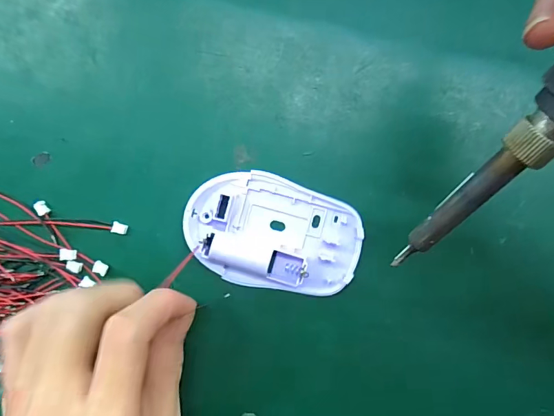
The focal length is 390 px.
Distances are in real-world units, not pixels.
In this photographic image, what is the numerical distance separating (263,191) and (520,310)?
0.590 ft

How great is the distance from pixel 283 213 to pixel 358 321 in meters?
0.078

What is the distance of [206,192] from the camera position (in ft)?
0.712

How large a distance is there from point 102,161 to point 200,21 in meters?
0.096

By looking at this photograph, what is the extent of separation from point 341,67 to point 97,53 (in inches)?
5.31

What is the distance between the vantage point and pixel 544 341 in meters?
0.235

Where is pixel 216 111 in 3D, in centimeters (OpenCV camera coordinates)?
(-3.4, -5.5, 22.4)

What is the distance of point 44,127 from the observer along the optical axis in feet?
0.735

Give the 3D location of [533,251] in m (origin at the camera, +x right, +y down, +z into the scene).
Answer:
(0.158, 0.027, 0.227)

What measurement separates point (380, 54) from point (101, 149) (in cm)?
16.6

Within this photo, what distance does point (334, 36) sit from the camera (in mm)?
217

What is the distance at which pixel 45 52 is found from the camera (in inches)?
8.77

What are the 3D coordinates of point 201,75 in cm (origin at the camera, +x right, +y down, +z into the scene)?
(-4.2, -7.5, 22.3)

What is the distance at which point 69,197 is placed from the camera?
0.226 meters

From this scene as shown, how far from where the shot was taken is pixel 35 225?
0.220 meters

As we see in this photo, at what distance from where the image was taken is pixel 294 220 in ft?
0.727

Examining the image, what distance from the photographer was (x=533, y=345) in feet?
0.777

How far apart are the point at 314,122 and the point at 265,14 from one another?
0.065m
